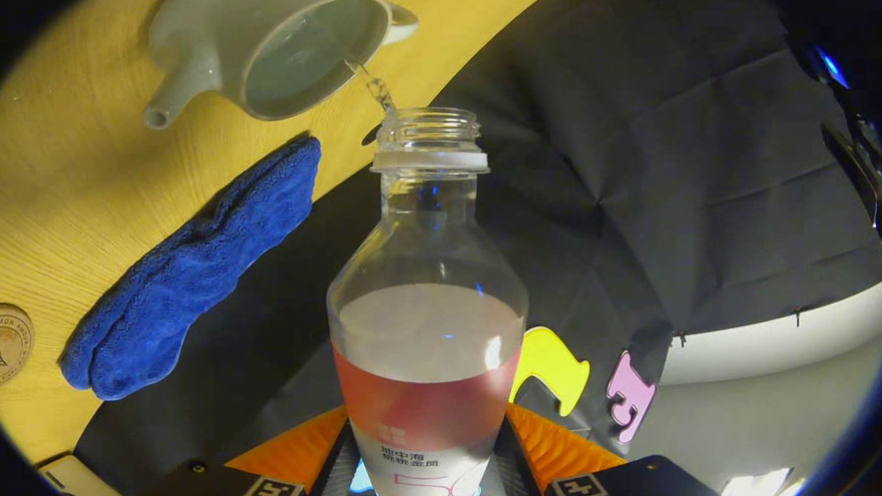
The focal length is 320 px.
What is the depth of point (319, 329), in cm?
46.3
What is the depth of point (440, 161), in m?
0.073
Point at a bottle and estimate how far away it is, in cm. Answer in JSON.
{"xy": [427, 293], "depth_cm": 7.2}
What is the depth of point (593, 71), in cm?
53.2
